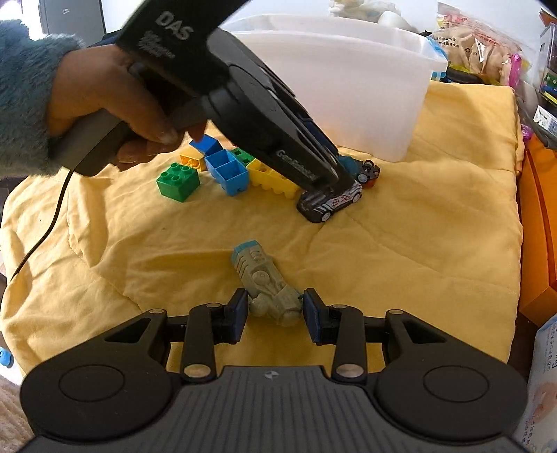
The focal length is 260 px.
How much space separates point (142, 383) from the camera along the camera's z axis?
4.7 centimetres

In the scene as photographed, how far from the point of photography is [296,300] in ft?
0.438

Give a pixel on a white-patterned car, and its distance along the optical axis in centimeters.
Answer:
(330, 203), 20.3 centimeters

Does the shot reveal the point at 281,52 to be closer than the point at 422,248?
No

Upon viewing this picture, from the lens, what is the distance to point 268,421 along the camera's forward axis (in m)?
0.041

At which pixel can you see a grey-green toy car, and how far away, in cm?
(266, 284), 13.8 cm

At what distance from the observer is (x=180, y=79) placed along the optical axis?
8.3 centimetres

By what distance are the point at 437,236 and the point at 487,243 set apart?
55 mm

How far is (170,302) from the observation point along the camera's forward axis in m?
0.161

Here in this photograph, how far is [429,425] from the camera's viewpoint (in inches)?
1.34

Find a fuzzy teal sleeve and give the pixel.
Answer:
(23, 100)

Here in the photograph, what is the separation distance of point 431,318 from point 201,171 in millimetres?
243

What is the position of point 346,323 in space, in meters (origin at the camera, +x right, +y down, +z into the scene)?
(0.024, 0.031, 0.083)

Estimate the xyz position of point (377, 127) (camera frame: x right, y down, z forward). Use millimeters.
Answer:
(106, -112, 241)

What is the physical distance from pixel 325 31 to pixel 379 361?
397 mm

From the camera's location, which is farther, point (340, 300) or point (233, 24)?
point (233, 24)

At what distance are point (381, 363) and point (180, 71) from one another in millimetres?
174

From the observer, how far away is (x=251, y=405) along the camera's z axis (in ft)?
0.149

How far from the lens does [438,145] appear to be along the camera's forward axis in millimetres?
280
